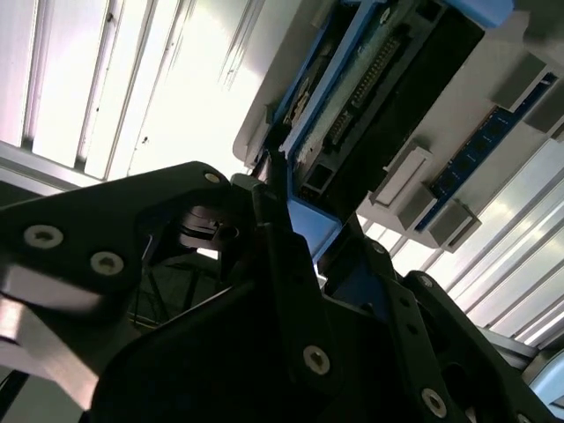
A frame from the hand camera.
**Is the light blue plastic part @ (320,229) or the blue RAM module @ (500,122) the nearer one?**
light blue plastic part

